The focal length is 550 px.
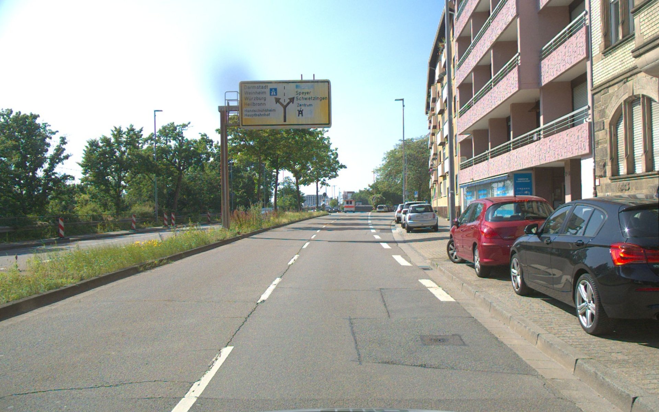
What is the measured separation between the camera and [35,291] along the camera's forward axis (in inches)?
357

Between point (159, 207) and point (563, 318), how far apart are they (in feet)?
168

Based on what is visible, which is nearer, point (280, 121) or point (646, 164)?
point (646, 164)

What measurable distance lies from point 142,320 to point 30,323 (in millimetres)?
1511

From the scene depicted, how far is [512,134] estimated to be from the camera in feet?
84.4

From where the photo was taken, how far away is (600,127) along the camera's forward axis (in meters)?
16.1

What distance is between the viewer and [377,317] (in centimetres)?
773

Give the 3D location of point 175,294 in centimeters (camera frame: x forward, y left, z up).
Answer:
(981, 282, -154)

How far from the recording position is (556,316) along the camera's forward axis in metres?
7.12

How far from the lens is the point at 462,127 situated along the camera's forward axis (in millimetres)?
33132

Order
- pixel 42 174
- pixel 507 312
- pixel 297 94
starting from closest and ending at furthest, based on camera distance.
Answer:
pixel 507 312 → pixel 297 94 → pixel 42 174

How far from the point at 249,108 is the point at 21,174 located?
48.9 ft

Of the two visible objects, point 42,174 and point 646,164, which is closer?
point 646,164

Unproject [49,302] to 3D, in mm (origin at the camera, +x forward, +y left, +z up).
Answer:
(9074, 4664, -1552)

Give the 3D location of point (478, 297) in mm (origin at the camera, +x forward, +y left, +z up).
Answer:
(9028, -2344, -1476)

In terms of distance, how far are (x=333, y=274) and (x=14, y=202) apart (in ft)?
107

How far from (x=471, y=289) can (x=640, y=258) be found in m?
4.37

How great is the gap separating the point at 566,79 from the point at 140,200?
4600 centimetres

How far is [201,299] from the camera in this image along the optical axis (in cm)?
927

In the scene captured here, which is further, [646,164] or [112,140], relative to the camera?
[112,140]

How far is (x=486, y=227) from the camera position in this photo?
10496mm

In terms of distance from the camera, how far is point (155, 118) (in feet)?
169

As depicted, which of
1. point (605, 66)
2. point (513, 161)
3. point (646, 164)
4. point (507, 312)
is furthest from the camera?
point (513, 161)
